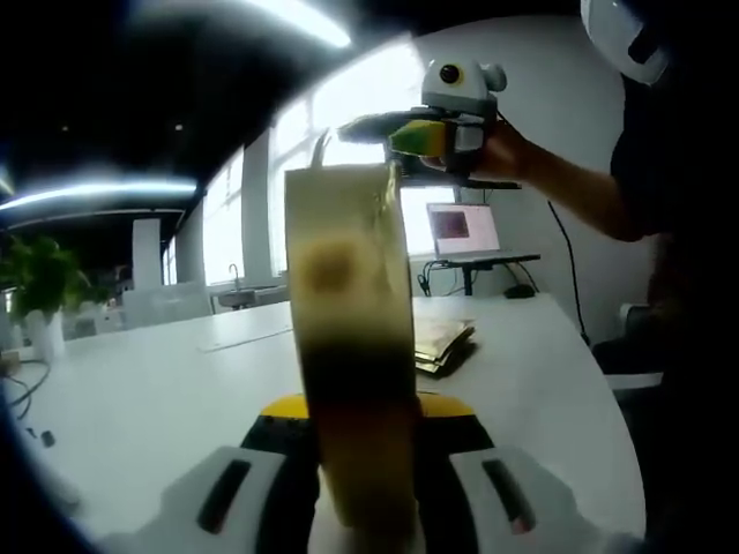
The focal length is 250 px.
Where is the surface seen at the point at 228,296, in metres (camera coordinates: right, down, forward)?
(-1.082, 0.114, 1.624)

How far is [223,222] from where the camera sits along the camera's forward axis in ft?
10.29

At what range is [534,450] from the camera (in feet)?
0.34

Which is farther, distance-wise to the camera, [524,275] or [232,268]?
[232,268]

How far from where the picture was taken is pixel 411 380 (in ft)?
0.24

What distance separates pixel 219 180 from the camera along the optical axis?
3.23 metres

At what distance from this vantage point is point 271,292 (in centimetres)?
167.5

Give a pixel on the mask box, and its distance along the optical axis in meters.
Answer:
(352, 346), 0.071 meters

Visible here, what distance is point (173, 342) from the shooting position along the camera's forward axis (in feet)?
1.53

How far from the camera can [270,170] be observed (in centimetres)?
225.6

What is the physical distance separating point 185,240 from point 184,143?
2759 millimetres

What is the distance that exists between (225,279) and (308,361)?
3772mm

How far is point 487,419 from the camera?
0.505 ft

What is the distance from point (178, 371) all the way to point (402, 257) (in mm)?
416

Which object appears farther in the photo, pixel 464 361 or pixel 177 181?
pixel 177 181

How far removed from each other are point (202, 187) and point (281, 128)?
8.990 feet

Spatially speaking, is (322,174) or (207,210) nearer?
(322,174)

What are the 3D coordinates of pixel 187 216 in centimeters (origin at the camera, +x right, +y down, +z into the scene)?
(-416.6, -147.0, 425.8)

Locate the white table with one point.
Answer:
(150,392)
